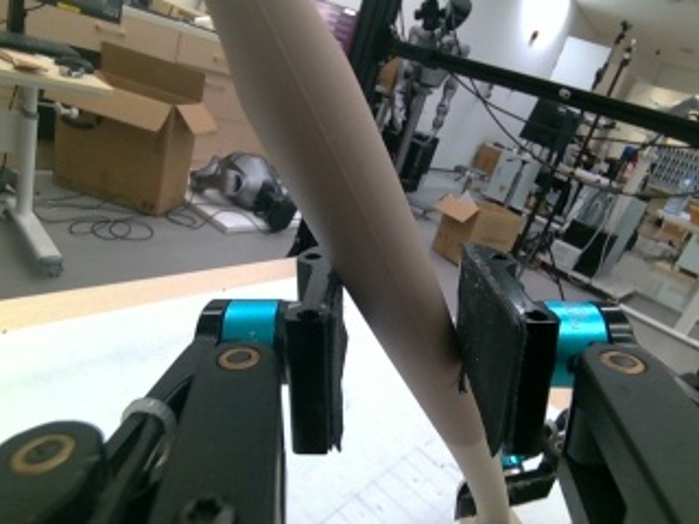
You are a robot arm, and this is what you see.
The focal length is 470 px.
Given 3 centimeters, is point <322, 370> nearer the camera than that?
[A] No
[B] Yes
[A] No
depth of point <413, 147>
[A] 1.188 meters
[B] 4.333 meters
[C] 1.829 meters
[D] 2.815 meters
[B] 4.333 meters
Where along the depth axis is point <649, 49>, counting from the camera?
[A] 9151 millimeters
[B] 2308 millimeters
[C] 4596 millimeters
[C] 4596 millimeters
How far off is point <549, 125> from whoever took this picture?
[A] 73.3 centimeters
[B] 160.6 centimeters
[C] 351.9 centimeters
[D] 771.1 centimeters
[C] 351.9 centimeters
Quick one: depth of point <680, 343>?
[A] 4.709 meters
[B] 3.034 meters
[B] 3.034 meters
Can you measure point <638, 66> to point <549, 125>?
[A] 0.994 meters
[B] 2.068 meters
[B] 2.068 meters
